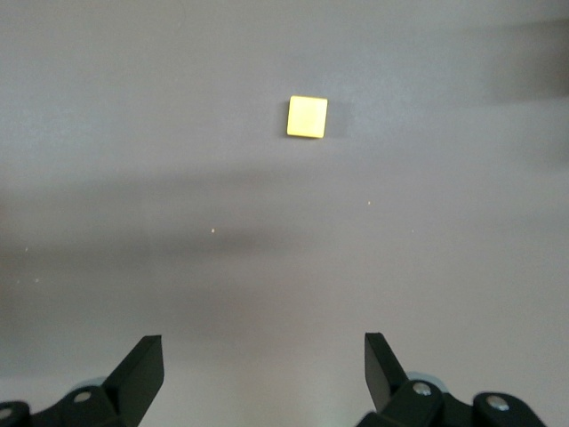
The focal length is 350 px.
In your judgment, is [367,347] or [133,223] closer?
[367,347]

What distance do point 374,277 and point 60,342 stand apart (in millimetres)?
554

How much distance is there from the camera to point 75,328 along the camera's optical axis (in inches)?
23.19

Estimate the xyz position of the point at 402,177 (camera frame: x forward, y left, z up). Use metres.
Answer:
(0.510, -0.172, 0.056)

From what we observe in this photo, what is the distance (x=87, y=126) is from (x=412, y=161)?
48.7cm

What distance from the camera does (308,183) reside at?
518 mm

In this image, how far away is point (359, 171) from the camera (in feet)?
1.676

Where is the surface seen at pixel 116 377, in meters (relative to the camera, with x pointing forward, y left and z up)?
(0.115, 0.058, -0.055)

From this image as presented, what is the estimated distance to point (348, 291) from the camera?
553 mm

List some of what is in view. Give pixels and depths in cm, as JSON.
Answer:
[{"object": "block", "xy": [307, 117], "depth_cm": 45.6}]

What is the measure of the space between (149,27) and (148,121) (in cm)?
12.9

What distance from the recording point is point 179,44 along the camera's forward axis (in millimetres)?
482

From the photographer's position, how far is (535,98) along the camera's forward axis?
477mm

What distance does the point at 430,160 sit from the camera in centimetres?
50.3

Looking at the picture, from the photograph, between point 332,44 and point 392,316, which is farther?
point 392,316

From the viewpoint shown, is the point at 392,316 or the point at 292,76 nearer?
the point at 292,76

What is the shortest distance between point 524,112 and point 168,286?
599 mm

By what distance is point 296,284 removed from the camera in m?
0.554
